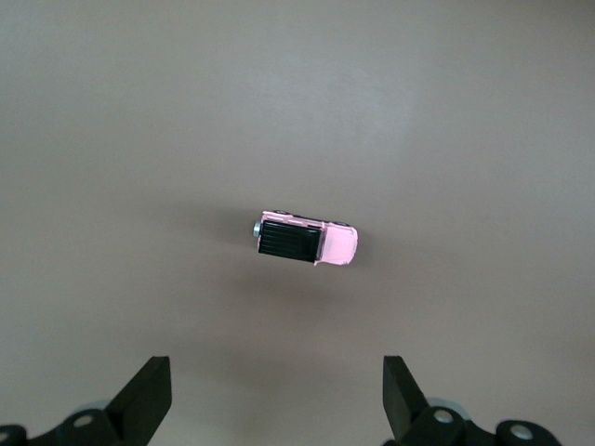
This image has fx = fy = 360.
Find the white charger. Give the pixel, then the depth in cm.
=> This image doesn't seem to have a white charger in it.
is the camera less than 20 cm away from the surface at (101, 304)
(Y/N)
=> N
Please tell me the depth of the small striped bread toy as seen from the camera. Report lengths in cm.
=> I don't see the small striped bread toy anywhere in the frame.
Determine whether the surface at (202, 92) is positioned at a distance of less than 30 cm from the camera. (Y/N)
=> N
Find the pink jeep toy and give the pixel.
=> (307, 241)
